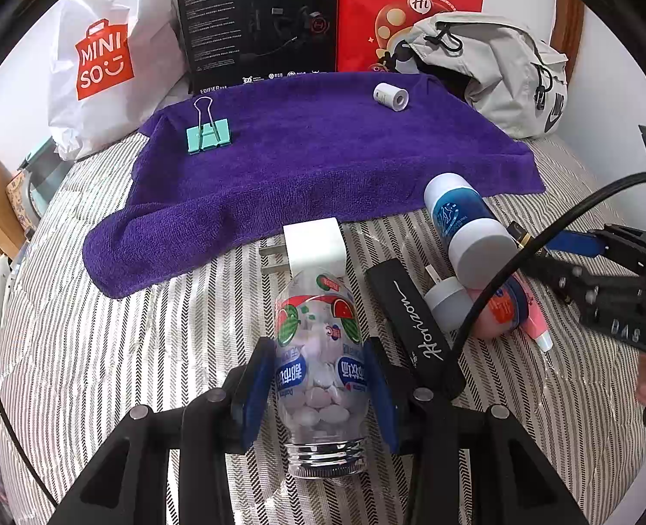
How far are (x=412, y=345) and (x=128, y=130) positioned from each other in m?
0.41

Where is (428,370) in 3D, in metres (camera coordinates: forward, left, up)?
(0.105, -0.048, -0.048)

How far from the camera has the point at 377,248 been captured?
15.8 centimetres

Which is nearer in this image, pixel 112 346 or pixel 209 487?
pixel 209 487

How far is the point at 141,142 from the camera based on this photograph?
0.846 feet

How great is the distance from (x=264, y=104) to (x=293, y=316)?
0.850 feet

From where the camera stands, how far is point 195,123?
23.8cm

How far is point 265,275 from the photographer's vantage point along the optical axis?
0.481 feet

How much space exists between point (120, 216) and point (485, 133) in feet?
1.05

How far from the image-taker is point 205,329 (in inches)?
5.00

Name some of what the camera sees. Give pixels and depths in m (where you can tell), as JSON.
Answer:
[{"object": "clip", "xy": [207, 135], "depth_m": 0.212}, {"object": "purple towel", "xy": [323, 163]}, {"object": "clear candy bottle", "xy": [321, 366]}]

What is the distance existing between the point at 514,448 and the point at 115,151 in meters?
0.44

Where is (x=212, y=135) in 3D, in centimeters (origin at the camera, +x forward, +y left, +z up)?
(21.3, 10.2, 12.0)

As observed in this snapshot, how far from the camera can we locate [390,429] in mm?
63

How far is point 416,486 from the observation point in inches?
1.61

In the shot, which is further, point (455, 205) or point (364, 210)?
point (364, 210)

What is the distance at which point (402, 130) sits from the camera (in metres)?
0.24

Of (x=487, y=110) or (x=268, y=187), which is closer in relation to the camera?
(x=268, y=187)
